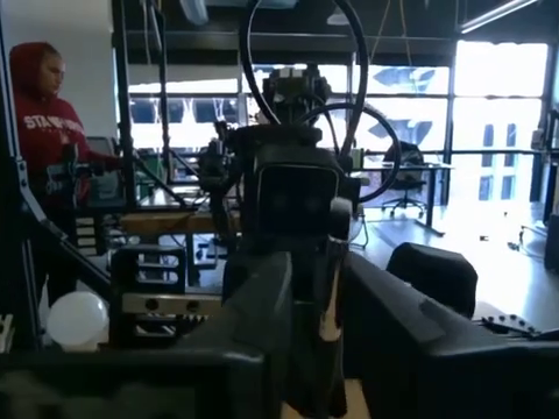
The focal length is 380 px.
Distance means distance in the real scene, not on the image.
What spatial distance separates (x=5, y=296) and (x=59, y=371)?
0.55m

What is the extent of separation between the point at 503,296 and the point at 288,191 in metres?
2.98

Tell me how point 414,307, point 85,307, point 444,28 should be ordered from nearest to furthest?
point 414,307, point 85,307, point 444,28

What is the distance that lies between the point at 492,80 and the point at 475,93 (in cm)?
23.1

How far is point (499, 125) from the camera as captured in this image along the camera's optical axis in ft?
14.42

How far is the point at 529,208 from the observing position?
13.856ft

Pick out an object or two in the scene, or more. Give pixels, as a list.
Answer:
- red hoodie (44, 105)

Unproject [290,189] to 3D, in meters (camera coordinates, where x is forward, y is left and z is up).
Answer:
(0.212, -0.006, 0.011)

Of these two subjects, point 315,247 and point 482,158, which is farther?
point 482,158

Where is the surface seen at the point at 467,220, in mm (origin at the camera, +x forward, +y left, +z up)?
(4442, -2232, -130)

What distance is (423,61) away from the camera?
4.36m

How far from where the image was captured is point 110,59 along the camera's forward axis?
11.724 ft

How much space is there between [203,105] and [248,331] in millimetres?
4042

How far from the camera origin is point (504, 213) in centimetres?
439.8

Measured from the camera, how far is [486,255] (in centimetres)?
350.3

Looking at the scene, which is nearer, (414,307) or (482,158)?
(414,307)

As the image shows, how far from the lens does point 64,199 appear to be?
61.52 inches

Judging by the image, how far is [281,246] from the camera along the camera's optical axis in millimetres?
220
